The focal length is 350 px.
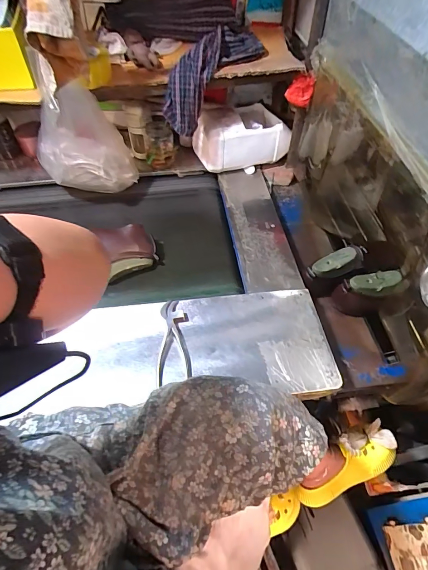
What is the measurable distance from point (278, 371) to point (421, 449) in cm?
60.2

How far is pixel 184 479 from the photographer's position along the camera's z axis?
0.43m

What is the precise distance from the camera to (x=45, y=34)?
1.917ft

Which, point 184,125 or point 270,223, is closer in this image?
point 184,125

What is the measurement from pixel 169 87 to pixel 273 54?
0.31 metres

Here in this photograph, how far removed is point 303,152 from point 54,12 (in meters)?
0.70

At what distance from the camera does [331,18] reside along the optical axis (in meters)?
0.73

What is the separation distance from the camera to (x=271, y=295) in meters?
0.74

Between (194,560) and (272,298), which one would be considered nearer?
(194,560)

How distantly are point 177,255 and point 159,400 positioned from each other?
1.369 ft

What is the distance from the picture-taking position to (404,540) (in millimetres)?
810

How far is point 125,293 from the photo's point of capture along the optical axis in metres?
0.79

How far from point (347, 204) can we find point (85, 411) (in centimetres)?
71.1

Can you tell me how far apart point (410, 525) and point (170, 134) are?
1.15 meters

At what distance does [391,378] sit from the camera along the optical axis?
2.313 feet

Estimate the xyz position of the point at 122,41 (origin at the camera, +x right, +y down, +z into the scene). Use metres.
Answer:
(-0.210, -0.560, 0.799)

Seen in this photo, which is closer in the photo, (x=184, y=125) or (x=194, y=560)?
(x=194, y=560)

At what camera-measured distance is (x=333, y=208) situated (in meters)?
0.88

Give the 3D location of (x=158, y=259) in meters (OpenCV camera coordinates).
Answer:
(-0.129, -0.060, 0.815)

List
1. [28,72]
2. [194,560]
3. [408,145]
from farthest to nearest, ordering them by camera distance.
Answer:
[28,72], [408,145], [194,560]

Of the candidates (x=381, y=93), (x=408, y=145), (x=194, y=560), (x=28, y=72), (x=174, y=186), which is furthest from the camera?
(x=174, y=186)

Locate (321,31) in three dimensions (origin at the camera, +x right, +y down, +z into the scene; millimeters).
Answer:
(240, -566, 774)

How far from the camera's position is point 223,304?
2.363 feet
